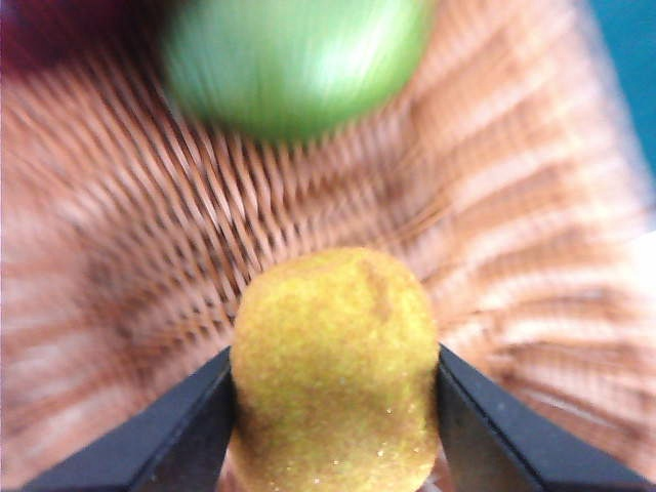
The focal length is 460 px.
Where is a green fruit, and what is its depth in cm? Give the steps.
Pixel: (291, 60)
Edge pixels: (165, 71), (413, 71)
Size in the image = 413 - 165 = 248 px
Physical size ~ 7.9 cm
Depth = focal length * physical size / size in the image = 460 * 7.9 / 248 = 14.7 cm
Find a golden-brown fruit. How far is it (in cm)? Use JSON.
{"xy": [334, 369], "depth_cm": 10.0}
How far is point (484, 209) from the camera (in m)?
0.165
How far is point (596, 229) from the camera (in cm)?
13.6
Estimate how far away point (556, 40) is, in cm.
13.3
